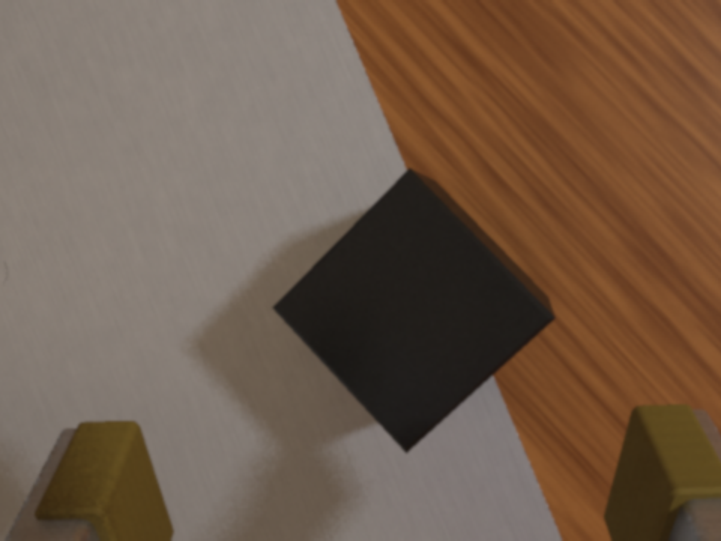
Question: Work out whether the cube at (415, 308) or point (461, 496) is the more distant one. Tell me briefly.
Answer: Of the two, the cube at (415, 308) and point (461, 496), the farther is point (461, 496).

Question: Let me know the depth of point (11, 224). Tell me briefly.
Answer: Measured from the camera, point (11, 224) is 216 millimetres away.

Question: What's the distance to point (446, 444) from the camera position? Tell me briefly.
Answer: Point (446, 444) sits 186 millimetres from the camera.

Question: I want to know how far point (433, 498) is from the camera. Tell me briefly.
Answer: The distance from the camera to point (433, 498) is 188 millimetres.

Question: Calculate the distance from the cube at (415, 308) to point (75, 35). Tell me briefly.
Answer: The cube at (415, 308) and point (75, 35) sit about 143 millimetres from each other.

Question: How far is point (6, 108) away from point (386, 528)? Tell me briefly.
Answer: Measured point to point, point (6, 108) and point (386, 528) are 175 millimetres apart.

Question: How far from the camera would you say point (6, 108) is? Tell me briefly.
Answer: Point (6, 108) is at a depth of 213 millimetres.

